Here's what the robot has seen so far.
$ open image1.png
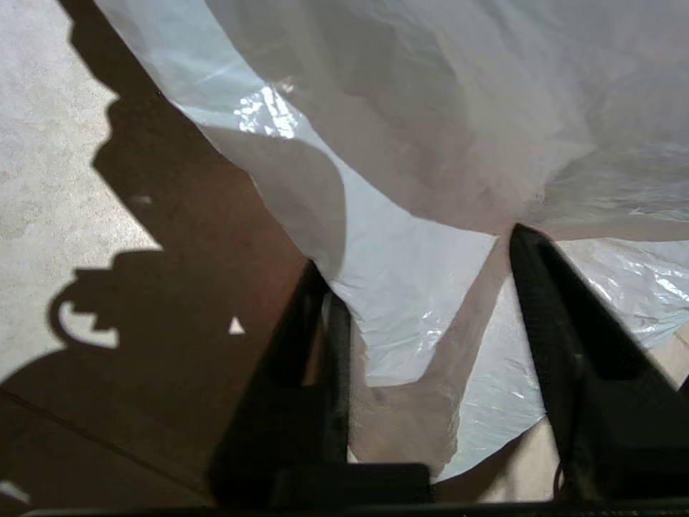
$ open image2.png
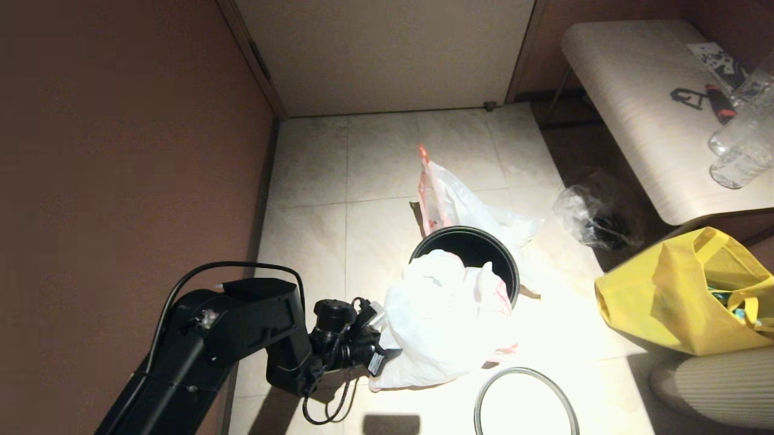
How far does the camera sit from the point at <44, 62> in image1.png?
26.1cm
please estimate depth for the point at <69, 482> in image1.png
27.0cm
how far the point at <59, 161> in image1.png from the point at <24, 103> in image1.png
3.2cm
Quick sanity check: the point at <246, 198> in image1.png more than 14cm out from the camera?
yep
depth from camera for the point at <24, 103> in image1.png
25.9cm
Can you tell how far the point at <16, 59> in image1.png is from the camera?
25.8cm
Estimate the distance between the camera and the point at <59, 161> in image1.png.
26.4cm
